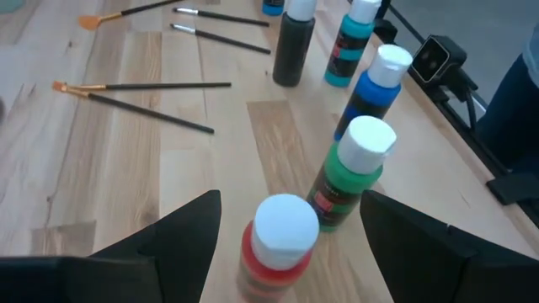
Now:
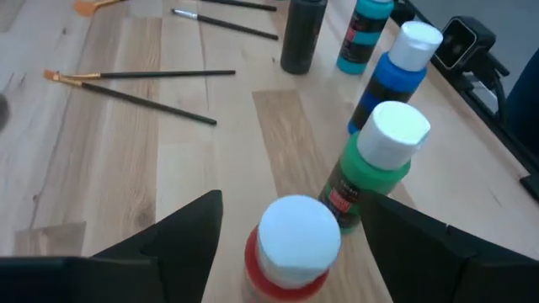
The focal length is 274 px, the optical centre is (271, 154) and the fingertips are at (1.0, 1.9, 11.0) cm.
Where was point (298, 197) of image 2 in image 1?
[287, 195]
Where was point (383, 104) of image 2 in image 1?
[358, 119]
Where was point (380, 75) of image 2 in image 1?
[360, 90]
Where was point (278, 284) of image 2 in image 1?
[269, 266]
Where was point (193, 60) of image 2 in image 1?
[191, 72]
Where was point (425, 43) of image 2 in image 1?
[398, 64]
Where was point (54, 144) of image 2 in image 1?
[64, 150]
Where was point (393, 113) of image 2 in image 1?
[365, 126]
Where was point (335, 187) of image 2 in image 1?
[320, 189]
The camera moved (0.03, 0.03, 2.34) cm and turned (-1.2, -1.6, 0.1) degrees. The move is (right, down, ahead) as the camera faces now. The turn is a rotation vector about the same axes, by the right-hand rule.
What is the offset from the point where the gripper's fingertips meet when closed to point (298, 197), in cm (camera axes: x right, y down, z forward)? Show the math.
In image 1: (287, 195)
Lens distortion: small
With the camera's turn undone = (287, 195) rotated by (1.2, 1.6, -0.1) degrees = (295, 189)
Disparity in y = 189 - 197 = -8 px, too small to triangulate
Depth ≈ 9.5 cm
Right of the camera = (x - centre x) * depth / focal length = (298 - 271) * 9.5 / 274 = 0.9 cm
Down from the camera = (y - centre y) * depth / focal length = (197 - 154) * 9.5 / 274 = 1.5 cm
Offset = (right, down, depth) - fingertips = (0.9, 1.5, 9.5) - (1.0, 1.9, 11.0) = (-0.1, -0.4, -1.5) cm
Would closing now pinch that exact spot? yes
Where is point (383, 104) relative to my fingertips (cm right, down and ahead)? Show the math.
In image 1: (358, 119)
Lens distortion: small
With the camera's turn undone = (358, 119) rotated by (1.2, 1.6, -0.1) degrees = (367, 113)
Disparity in x = 367 - 383 = -16 px
Pixels from centre = 367 - 271 = 96 px
Depth = (focal length * move right - pixels from centre * move ahead) / disparity = (274 * 0.03 - 96 * 2.34) / (-16) = (8.22 - 224.64) / (-16) = -216.42 / (-16) = 13.5 cm
Right of the camera = (x - centre x) * depth / focal length = (383 - 271) * 13.5 / 274 = 5.5 cm
Down from the camera = (y - centre y) * depth / focal length = (104 - 154) * 13.5 / 274 = -2.5 cm
Offset = (right, down, depth) - fingertips = (5.5, -2.5, 13.5) - (1.0, 1.9, 11.0) = (4.5, -4.4, 2.5) cm
Would closing now pinch that exact spot? no
